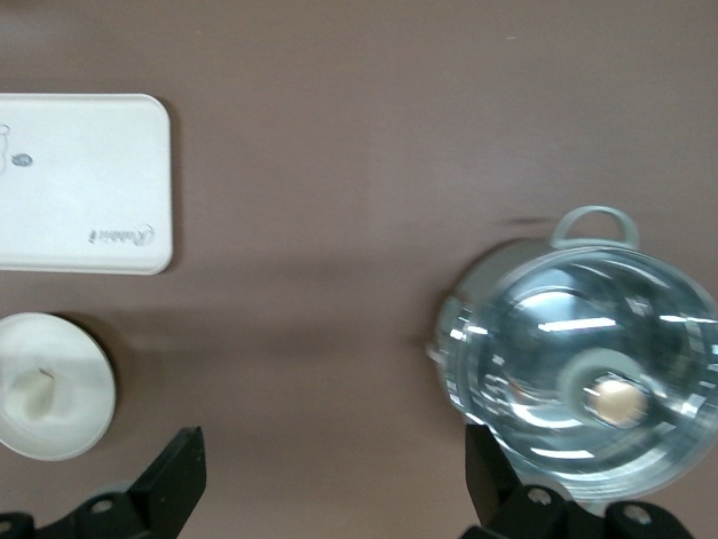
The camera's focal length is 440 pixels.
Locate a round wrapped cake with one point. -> Not in frame.
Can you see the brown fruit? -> No.
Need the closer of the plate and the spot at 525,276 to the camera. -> spot at 525,276
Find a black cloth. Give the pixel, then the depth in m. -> Black cloth not found.
